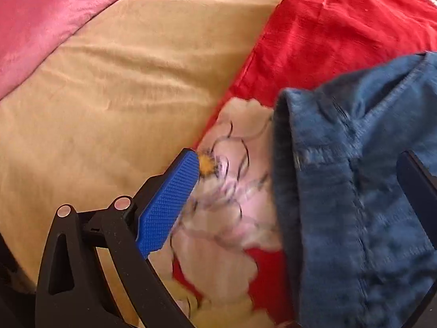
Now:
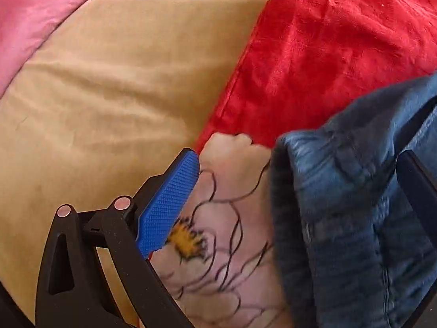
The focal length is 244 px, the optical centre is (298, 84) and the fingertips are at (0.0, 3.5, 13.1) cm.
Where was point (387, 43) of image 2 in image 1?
[368, 38]
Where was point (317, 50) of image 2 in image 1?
[312, 41]
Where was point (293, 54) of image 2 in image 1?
[295, 43]
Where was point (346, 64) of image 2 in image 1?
[335, 52]
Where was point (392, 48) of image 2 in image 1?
[372, 42]
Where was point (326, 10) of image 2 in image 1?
[320, 12]
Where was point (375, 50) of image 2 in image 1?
[358, 43]
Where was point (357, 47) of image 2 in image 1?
[344, 40]
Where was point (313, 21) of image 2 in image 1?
[310, 20]
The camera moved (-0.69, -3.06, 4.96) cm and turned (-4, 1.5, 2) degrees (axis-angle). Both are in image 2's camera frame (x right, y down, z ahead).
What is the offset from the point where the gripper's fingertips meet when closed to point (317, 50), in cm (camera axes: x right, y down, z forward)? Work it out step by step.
Match in image 1: (312, 41)
Lens distortion: small
Corrected for the turn = (312, 41) rotated by (4, -1.5, -2) degrees = (304, 23)
Shift in y = 23 - 50 = -27 px
Pixels from centre = 23 - 84 = -61 px
Depth = (focal length * move down - pixels from centre * move ahead) / shift = (244 * (-3.06) - (-61) * 4.96) / (-27) = (-746.64 - (-302.56)) / (-27) = -444.08 / (-27) = 16.4 cm
Right of the camera = (x - centre x) * depth / focal length = (317 - 298) * 16.4 / 244 = 1.3 cm
Down from the camera = (y - centre y) * depth / focal length = (50 - 84) * 16.4 / 244 = -2.3 cm
Offset = (right, down, depth) - fingertips = (1.3, -2.3, 16.4) - (0.0, 3.5, 13.1) = (1.3, -5.8, 3.3) cm
Would the fingertips close on that exact spot? no
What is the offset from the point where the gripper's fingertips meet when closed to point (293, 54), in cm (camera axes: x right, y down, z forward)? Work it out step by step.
Match in image 1: (295, 43)
Lens distortion: small
Corrected for the turn = (295, 43) rotated by (4, -1.5, -2) degrees = (287, 25)
Shift in y = 25 - 54 = -29 px
Pixels from centre = 25 - 84 = -59 px
Depth = (focal length * move down - pixels from centre * move ahead) / shift = (244 * (-3.06) - (-59) * 4.96) / (-29) = (-746.64 - (-292.64)) / (-29) = -454 / (-29) = 15.7 cm
Right of the camera = (x - centre x) * depth / focal length = (293 - 298) * 15.7 / 244 = -0.3 cm
Down from the camera = (y - centre y) * depth / focal length = (54 - 84) * 15.7 / 244 = -1.9 cm
Offset = (right, down, depth) - fingertips = (-0.3, -1.9, 15.7) - (0.0, 3.5, 13.1) = (-0.3, -5.4, 2.6) cm
Would the fingertips close on that exact spot? no
